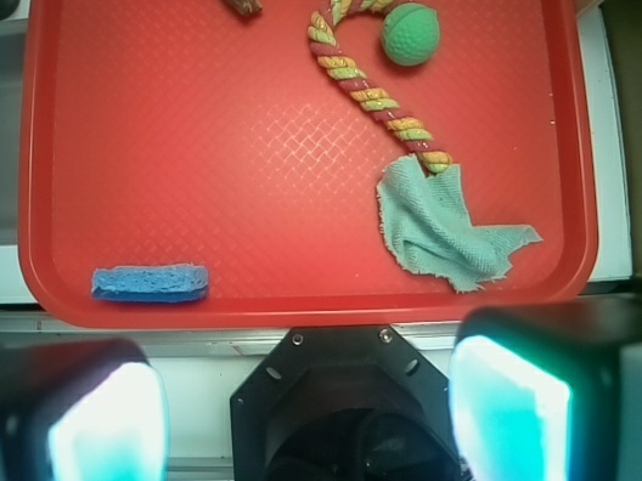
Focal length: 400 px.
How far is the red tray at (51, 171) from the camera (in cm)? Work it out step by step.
Real span ≈ 41.5 cm
Edges: (22, 128), (587, 128)
Span in the image = 587 − 22 = 565 px
Depth = focal length × real span ÷ span in the image = 400 × 41.5 ÷ 565 = 29.4 cm
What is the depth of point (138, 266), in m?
0.285
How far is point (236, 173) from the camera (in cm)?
29.1
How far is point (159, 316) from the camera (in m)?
0.268
